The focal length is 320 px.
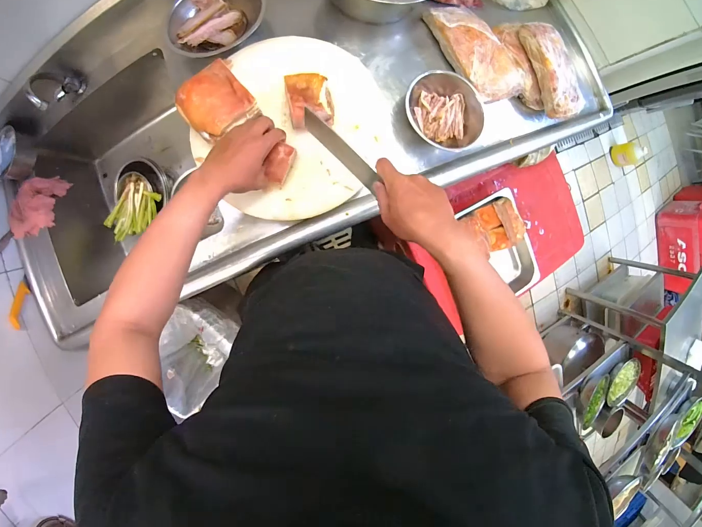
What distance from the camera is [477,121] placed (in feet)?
1.935

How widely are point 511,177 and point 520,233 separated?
0.215 metres

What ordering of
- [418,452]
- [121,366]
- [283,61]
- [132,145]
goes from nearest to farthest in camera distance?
[418,452] < [121,366] < [283,61] < [132,145]

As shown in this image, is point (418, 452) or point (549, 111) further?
point (549, 111)

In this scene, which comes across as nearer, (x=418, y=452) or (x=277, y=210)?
(x=418, y=452)

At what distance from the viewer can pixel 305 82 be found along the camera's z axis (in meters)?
0.463

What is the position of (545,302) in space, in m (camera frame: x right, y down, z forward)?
(1.155, 0.229, 1.612)

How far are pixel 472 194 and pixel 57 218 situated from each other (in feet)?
4.160

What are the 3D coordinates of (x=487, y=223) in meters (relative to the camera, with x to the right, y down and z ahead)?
(0.409, -0.117, 0.882)

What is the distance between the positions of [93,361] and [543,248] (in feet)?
3.873

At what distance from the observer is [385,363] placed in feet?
0.813

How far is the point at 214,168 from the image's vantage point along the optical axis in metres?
0.394

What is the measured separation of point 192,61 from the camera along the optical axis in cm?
55.7

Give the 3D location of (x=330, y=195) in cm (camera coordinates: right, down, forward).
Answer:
(-3.6, -12.0, 55.6)

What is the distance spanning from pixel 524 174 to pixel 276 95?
0.840 metres

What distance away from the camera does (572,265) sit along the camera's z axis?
1.626 meters

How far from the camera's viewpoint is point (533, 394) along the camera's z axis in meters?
0.286

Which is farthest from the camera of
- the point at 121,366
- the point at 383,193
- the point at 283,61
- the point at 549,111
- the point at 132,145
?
the point at 132,145

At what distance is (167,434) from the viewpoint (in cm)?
18.6

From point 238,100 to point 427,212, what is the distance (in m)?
0.357

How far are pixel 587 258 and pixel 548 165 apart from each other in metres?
1.085

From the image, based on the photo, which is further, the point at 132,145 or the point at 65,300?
the point at 132,145

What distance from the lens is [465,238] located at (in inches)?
14.86
